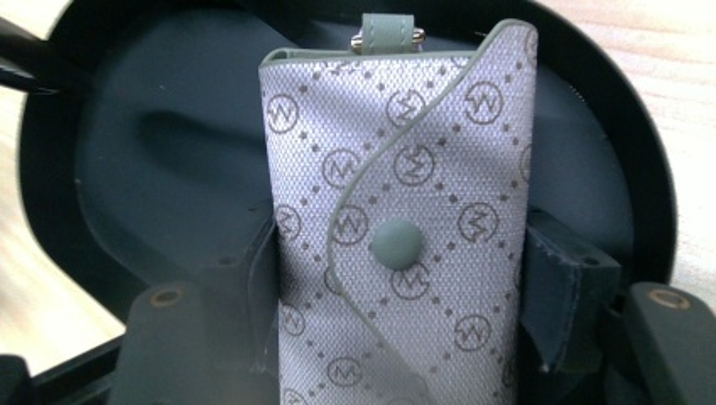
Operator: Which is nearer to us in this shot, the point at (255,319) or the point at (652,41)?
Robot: The point at (255,319)
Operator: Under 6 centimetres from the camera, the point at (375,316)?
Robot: No
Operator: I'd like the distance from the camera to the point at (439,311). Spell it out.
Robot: Eight centimetres
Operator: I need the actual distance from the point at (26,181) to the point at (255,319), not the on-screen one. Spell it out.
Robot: Twenty-one centimetres
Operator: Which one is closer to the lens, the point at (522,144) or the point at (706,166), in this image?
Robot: The point at (522,144)
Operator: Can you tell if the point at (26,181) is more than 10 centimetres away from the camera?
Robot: Yes
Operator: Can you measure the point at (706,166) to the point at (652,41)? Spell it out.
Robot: Four centimetres
